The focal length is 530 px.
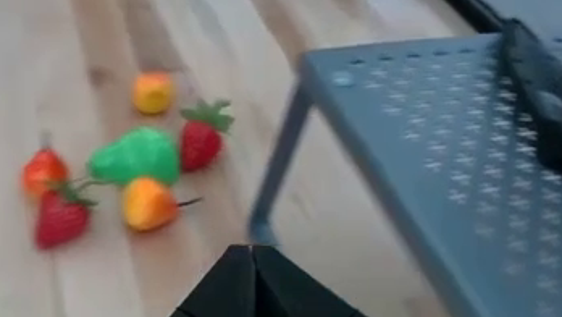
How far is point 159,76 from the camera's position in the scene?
0.38m

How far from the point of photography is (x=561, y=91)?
0.25 m

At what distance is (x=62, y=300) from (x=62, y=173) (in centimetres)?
7.7

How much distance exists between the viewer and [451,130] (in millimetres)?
234

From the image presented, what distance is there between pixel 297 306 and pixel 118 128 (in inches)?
12.85

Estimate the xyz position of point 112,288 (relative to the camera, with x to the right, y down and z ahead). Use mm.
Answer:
(-97, 75, 289)

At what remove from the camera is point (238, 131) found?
402 millimetres

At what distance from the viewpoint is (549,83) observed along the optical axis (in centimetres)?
25.1

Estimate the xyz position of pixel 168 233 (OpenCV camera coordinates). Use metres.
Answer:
(-0.071, 0.047, 0.323)

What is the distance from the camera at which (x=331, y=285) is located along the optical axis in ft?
1.07

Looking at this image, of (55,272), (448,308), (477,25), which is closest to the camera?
(448,308)

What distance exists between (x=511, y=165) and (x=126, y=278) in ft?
0.67

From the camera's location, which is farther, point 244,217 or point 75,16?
point 75,16

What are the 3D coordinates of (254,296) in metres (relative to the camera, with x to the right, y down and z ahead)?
(-0.004, 0.022, 0.082)

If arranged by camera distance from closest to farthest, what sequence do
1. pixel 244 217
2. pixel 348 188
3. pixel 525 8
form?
pixel 244 217, pixel 348 188, pixel 525 8

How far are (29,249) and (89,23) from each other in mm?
238

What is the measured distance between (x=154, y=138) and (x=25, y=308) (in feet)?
0.44

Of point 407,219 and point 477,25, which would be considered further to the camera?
point 477,25

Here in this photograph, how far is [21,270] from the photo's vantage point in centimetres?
28.1

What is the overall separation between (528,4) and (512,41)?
8.957 feet

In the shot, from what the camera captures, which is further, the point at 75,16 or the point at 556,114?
the point at 75,16

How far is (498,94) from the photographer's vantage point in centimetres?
25.9

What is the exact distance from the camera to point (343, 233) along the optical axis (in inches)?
14.06
